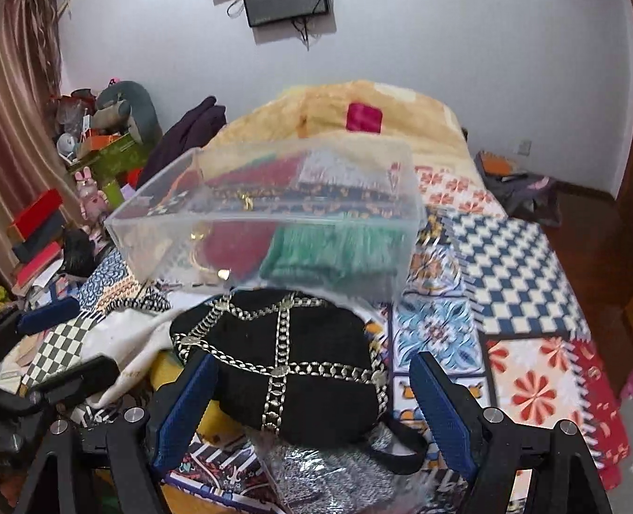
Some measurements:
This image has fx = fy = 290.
is there a peach blanket here
Format: JSON
Answer: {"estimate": true}
Which is the more distant of the spot at (324, 447) and the spot at (524, 278)? Format: JSON
Answer: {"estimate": "spot at (524, 278)"}
